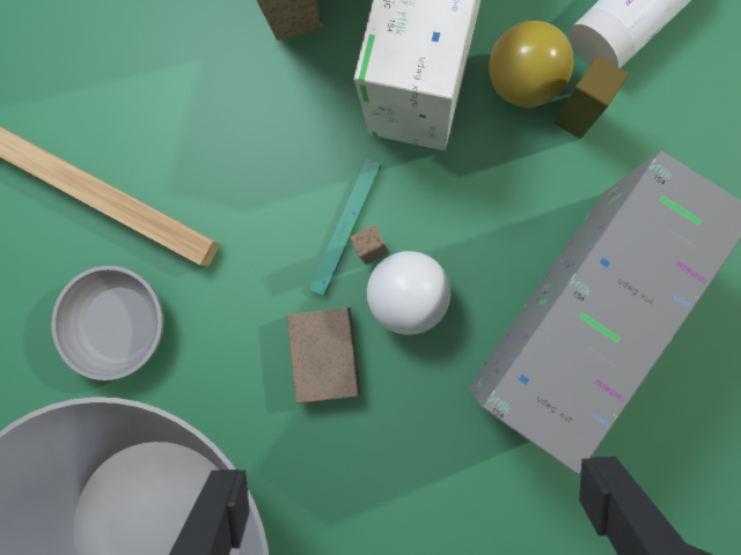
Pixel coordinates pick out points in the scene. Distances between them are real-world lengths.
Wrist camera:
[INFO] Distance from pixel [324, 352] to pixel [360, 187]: 0.122 meters
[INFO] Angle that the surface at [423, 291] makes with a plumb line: 69°
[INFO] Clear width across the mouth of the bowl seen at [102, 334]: 0.076 meters
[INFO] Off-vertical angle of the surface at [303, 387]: 90°
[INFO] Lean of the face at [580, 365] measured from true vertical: 90°
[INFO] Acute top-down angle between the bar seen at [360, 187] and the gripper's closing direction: 65°
